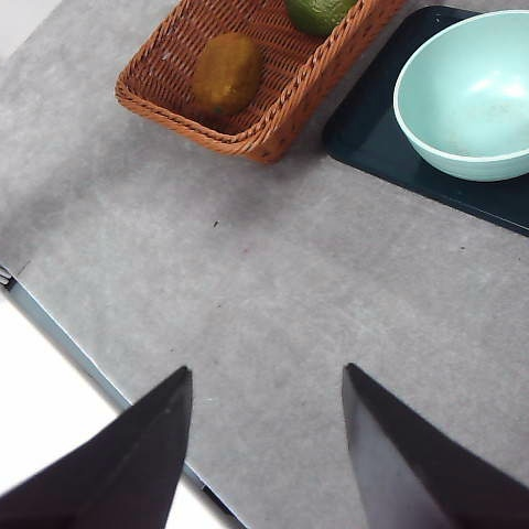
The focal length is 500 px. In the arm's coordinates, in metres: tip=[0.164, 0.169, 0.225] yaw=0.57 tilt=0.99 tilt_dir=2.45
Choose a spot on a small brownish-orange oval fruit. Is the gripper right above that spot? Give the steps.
Small brownish-orange oval fruit: pixel (225, 74)
Going straight down, the gripper lands at: (414, 488)
Gap right in the picture ≈ -0.100 m
Gap up in the picture ≈ 0.323 m
Picture right, in the arm's axes = (cos(yaw), sin(yaw)) = (cos(0.57), sin(0.57)) = (0.842, 0.540)
Picture up, in the arm's axes = (-sin(yaw), cos(yaw)) = (-0.540, 0.842)
Move = gap right × picture right + gap up × picture up = -0.100 × (0.842, 0.540) + 0.323 × (-0.540, 0.842) = (-0.259, 0.218) m
Target = tip + move = (0.164, 0.169) + (-0.259, 0.218) = (-0.095, 0.387) m
Distance to move = √((-0.259)² + 0.218²) = 0.339 m
Lined up (within 0.02 m)? 0.339 ≥ 0.02, so no
